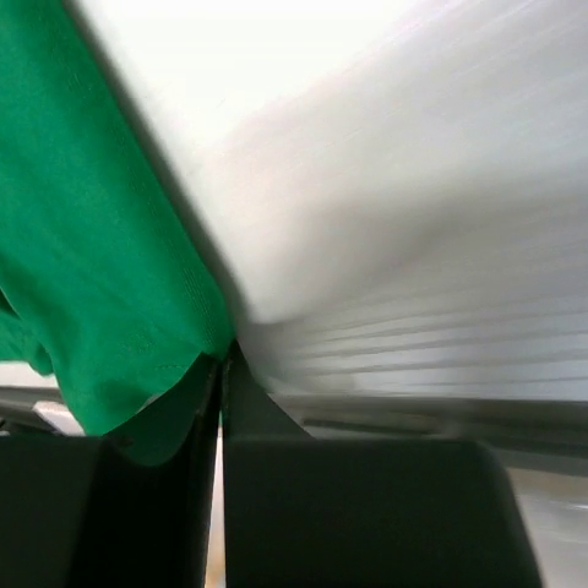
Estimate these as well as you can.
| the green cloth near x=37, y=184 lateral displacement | 4.7 cm to the left |
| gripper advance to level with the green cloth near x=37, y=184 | 1.8 cm |
